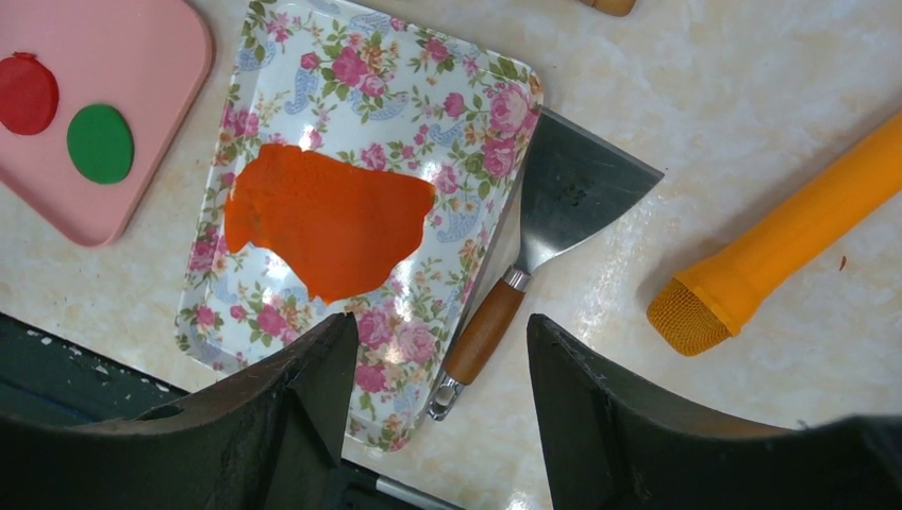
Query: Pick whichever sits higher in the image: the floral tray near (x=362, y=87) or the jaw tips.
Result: the floral tray near (x=362, y=87)
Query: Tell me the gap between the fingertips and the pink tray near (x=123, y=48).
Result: 37.2 cm
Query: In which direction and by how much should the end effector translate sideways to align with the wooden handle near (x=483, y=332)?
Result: right by 2.6 cm
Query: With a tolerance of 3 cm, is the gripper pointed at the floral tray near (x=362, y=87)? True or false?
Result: false
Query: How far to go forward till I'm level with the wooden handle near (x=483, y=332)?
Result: 8.3 cm
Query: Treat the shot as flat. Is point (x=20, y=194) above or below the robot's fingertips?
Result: above
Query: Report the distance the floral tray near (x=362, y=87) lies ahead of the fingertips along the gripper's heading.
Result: 21.7 cm
